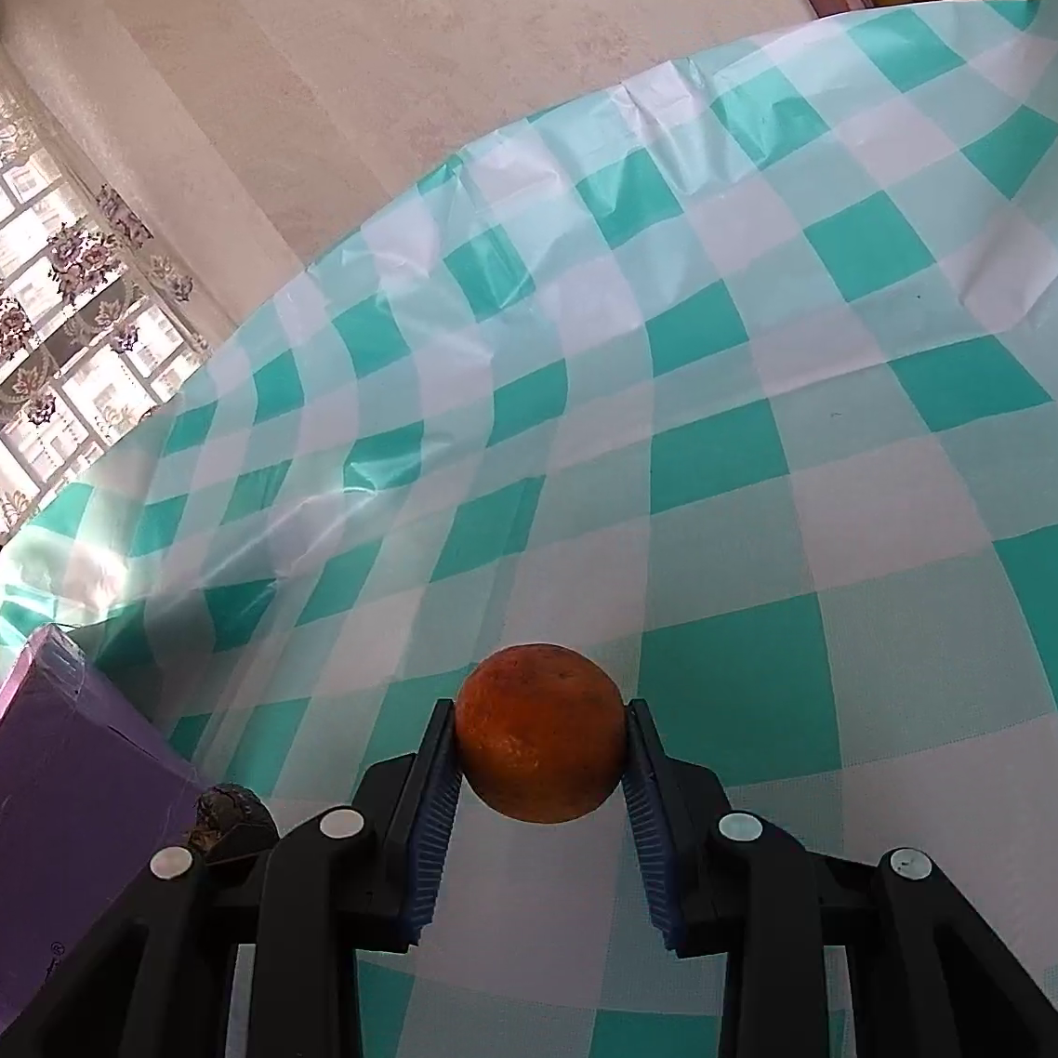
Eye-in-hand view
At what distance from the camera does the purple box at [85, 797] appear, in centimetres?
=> Approximately 17.2 cm.
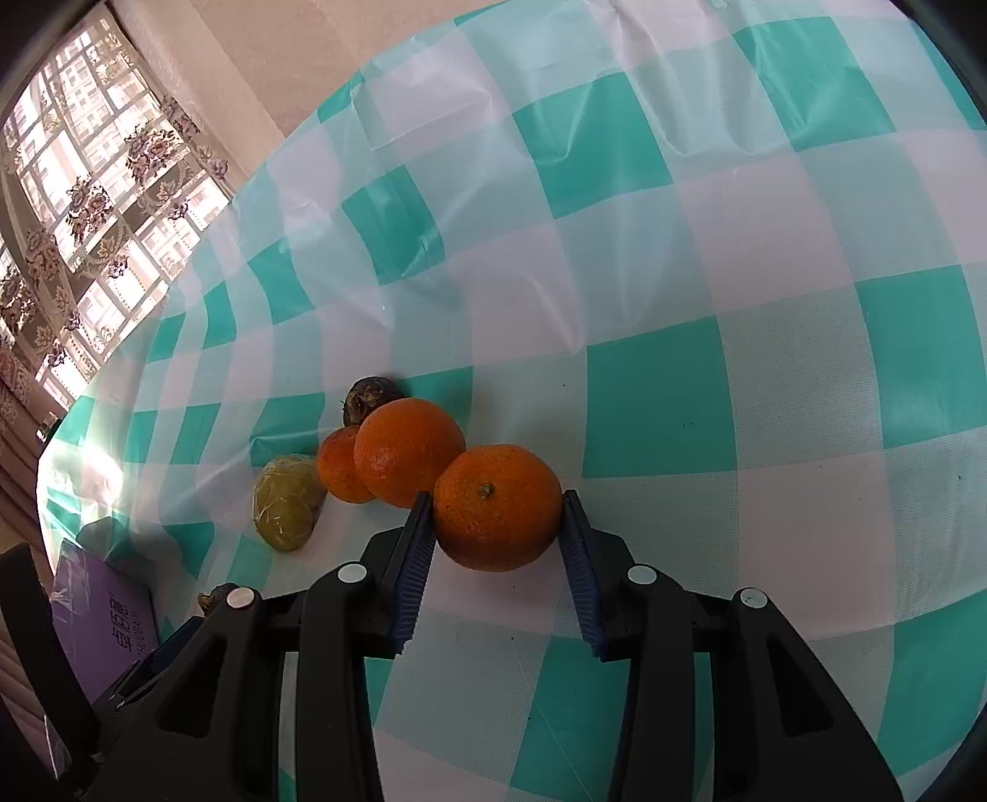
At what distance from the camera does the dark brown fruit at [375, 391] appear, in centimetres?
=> Approximately 18.9 cm.
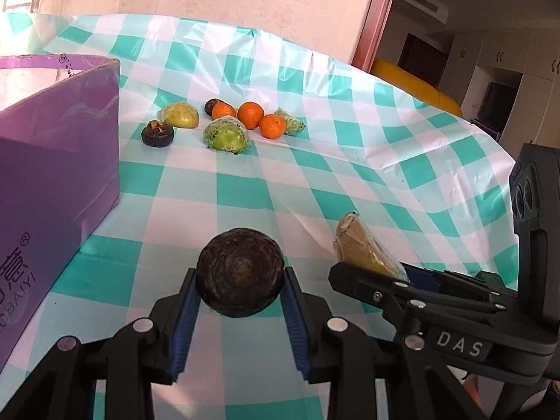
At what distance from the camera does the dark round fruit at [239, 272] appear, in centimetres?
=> Approximately 10.7 cm.
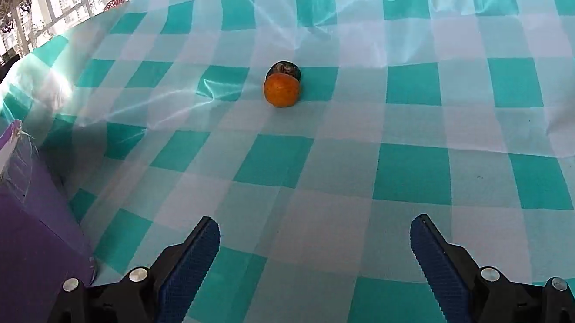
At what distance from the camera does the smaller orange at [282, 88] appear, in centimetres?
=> Approximately 25.6 cm.
